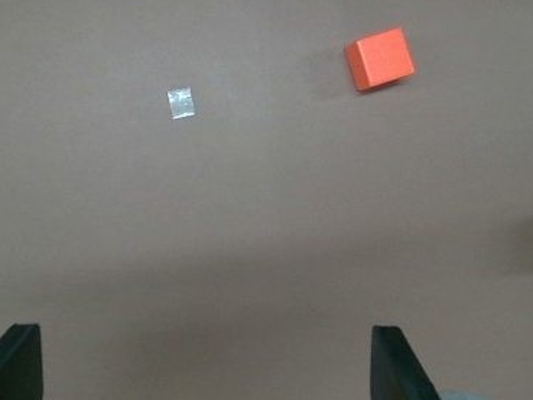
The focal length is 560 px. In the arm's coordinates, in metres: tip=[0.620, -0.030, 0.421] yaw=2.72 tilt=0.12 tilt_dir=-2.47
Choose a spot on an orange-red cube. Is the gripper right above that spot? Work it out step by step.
Orange-red cube: at (377, 57)
Spot straight below the gripper: (211, 194)
Offset right in the image ≈ 0.168 m
Offset up in the image ≈ 0.138 m
Image right, in the arm's axes = (cos(yaw), sin(yaw)) = (cos(2.72), sin(2.72)) = (-0.912, 0.409)
Image up, in the arm's axes = (-sin(yaw), cos(yaw)) = (-0.409, -0.912)
Move = offset right · image right + offset up · image up = 0.168 · (-0.912, 0.409) + 0.138 · (-0.409, -0.912) = (-0.210, -0.057) m
Target = tip + move = (0.620, -0.030) + (-0.210, -0.057) = (0.410, -0.087) m
Length of the move = √((-0.210)² + (-0.057)²) = 0.218 m
Lined up (within 0.02 m)? 0.218 ≥ 0.02, so no
